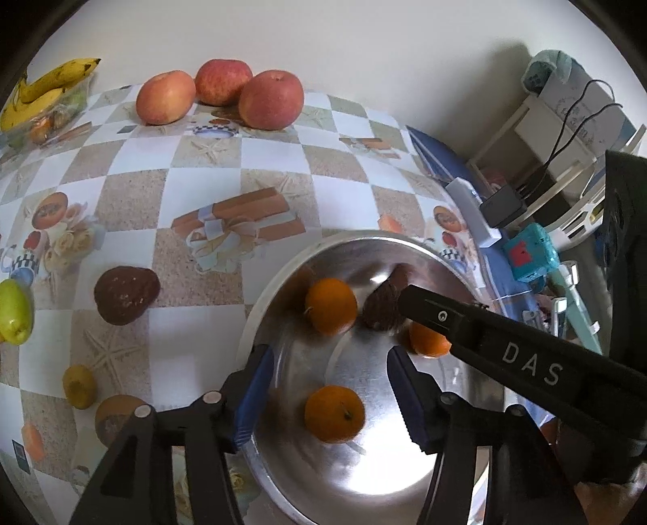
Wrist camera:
From the viewpoint of this photo, the spot at <299, 110> is twenty-four centimetres away.
Ranking the spot at <261, 474> and the spot at <294, 144> by depth, the farther comes out as the spot at <294, 144>.
The camera sees the spot at <248, 108> at a depth of twenty-one centimetres.
In this image, the depth of the spot at <144, 436> is roughly five centimetres.
In camera coordinates, the spot at <421, 255> has a depth of twenty-one centimetres.
The camera sees the spot at <271, 204> at a depth of nineteen centimetres.
Going straight from the spot at <294, 144> to the spot at <261, 474> covers twenty-nine centimetres.
